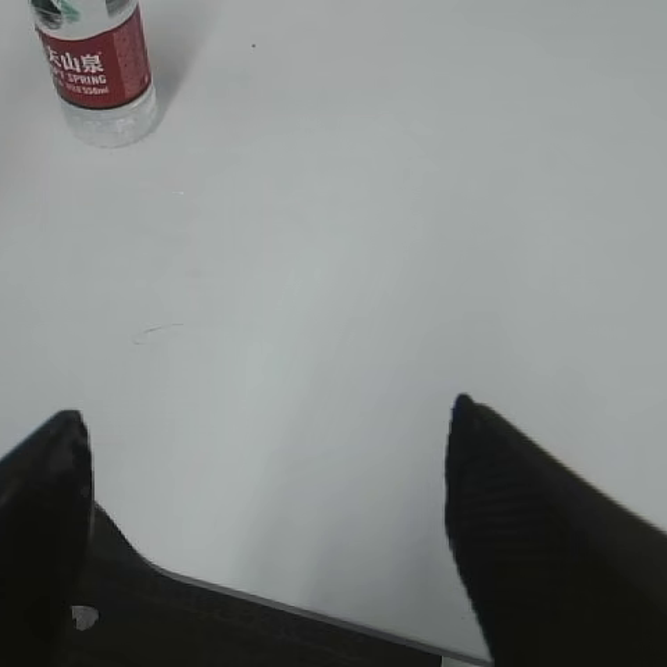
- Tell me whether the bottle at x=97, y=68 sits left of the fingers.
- yes
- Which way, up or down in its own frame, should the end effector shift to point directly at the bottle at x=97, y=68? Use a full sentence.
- For pointing at the bottle at x=97, y=68, the required vertical shift in the end effector's frame is up.
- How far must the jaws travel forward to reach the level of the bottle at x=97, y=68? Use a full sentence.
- To be level with the bottle at x=97, y=68, the gripper must still advance 34.1 cm.
